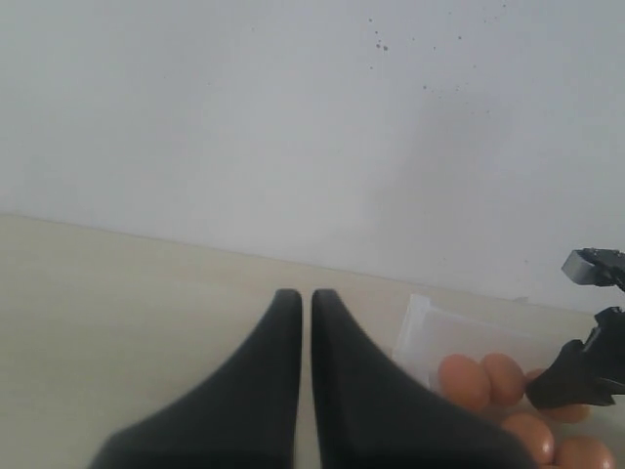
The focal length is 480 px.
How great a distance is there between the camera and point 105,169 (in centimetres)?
62.1

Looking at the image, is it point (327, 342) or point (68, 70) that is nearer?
point (327, 342)

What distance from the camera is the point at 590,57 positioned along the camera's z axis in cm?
50.0

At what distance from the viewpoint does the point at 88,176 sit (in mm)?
628

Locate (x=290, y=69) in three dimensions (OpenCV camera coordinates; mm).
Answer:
(-23, -161, 542)

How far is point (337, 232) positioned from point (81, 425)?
35.0cm

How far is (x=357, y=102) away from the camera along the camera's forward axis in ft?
1.79

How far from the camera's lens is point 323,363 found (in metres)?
0.09

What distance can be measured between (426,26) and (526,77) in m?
0.12

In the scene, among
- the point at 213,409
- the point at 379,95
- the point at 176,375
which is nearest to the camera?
the point at 213,409

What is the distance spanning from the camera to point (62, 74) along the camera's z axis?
579 mm

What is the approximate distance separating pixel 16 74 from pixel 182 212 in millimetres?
254

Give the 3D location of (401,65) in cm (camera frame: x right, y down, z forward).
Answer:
(9.9, -16.0, 52.6)

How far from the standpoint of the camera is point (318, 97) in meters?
0.55

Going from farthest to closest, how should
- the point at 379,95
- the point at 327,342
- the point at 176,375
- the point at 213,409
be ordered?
the point at 379,95, the point at 176,375, the point at 327,342, the point at 213,409

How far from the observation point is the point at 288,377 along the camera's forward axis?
0.252ft

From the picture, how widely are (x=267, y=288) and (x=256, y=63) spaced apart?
0.27 m

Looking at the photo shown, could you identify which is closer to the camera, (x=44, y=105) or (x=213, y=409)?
(x=213, y=409)

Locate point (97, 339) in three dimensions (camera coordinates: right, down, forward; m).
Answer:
(-0.202, 0.120, 0.458)

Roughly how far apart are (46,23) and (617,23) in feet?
2.02

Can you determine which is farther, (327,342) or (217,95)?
(217,95)

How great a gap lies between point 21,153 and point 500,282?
25.02 inches

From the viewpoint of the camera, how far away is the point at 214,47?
54.3 cm
